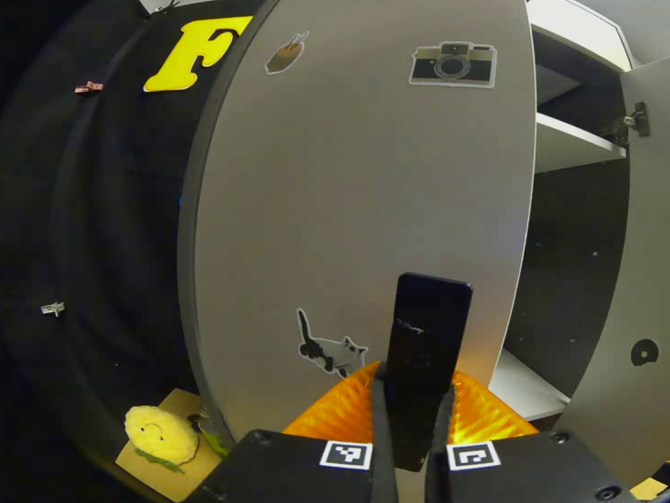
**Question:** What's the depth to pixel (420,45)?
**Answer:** 14 centimeters

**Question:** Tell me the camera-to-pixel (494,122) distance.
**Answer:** 13 centimeters

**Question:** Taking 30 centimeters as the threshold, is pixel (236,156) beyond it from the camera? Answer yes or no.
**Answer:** no

